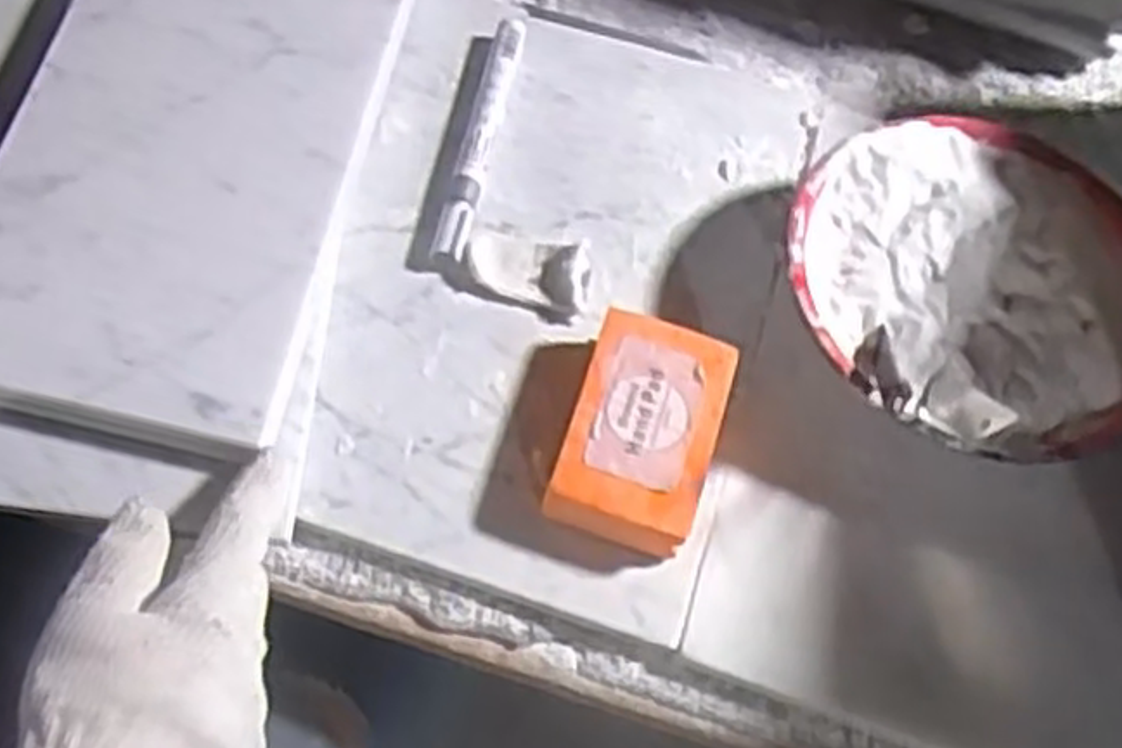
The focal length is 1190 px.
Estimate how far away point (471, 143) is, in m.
0.562
